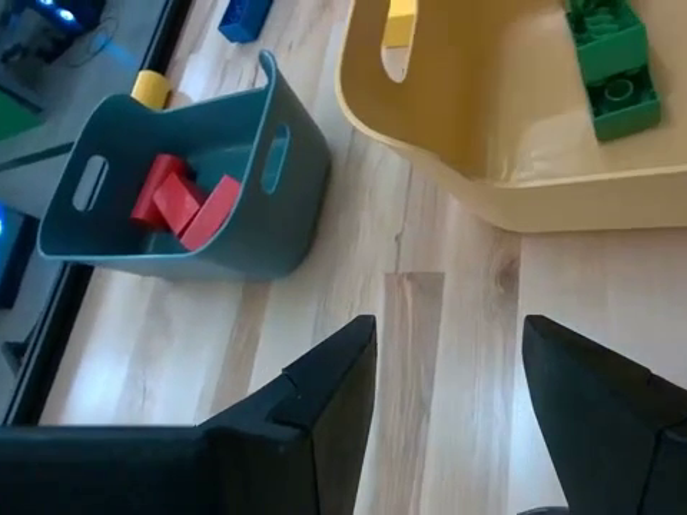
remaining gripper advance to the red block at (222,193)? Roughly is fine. Around 23 centimeters forward.
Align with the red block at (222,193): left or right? The answer is left.
